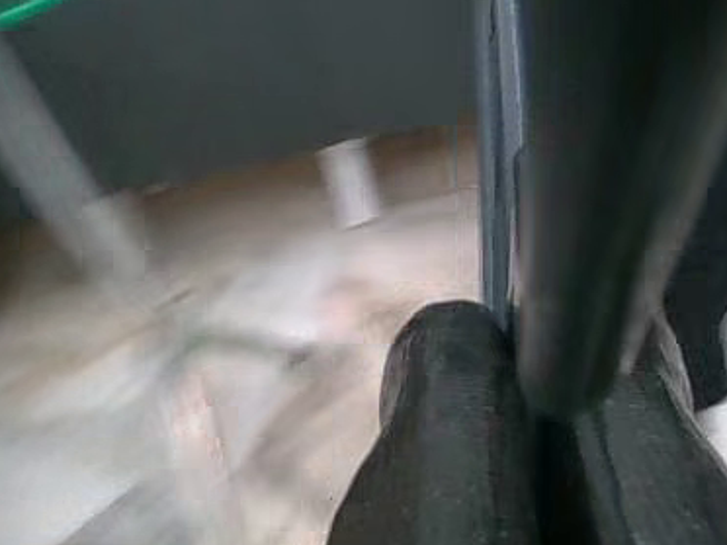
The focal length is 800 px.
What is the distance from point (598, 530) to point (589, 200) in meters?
0.026

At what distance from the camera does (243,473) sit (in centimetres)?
103.6

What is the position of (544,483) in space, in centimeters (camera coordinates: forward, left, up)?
(6.9, -1.6, -1.9)

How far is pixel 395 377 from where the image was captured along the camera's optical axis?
8.5cm

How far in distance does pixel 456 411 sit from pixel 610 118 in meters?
0.028

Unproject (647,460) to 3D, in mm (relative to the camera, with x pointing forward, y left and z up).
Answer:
(61, -23, -15)

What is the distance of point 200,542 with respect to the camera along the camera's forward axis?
0.977m

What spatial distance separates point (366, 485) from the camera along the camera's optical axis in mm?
68

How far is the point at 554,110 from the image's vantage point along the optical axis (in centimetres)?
6.1

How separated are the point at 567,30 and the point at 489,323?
3.4 centimetres

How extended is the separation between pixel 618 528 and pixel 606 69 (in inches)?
1.35

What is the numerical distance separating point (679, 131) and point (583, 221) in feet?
0.034

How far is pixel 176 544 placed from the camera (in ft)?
3.226

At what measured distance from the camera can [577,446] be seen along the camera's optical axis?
0.213ft

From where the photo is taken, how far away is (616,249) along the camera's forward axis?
0.063m

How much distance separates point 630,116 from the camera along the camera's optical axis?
0.057 meters

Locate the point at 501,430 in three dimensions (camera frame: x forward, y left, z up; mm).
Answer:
(66, -12, -13)
